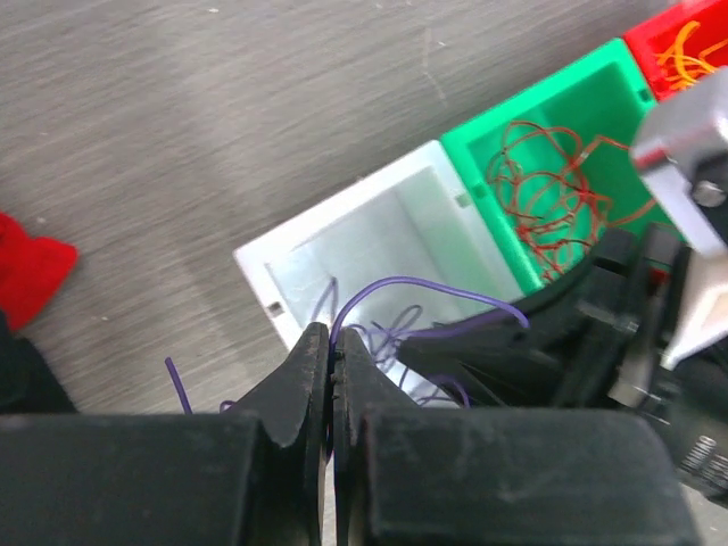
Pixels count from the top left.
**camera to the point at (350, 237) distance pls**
323 mm

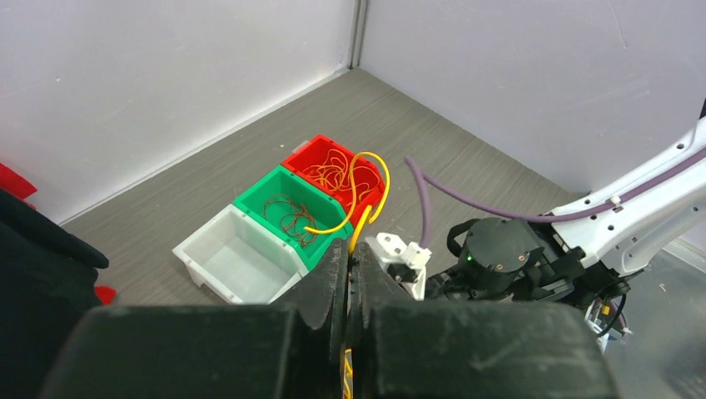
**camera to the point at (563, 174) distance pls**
857 mm

